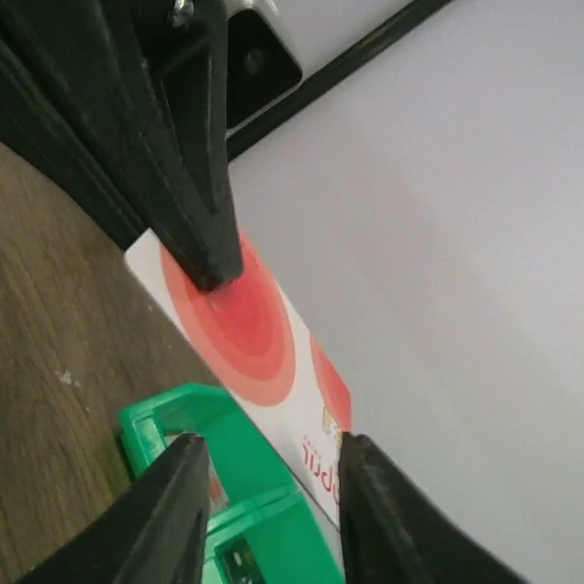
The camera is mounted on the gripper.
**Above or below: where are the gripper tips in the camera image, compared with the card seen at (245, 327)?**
below

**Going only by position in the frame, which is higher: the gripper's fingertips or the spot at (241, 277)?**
the spot at (241, 277)

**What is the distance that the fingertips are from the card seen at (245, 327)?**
about 1.2 inches

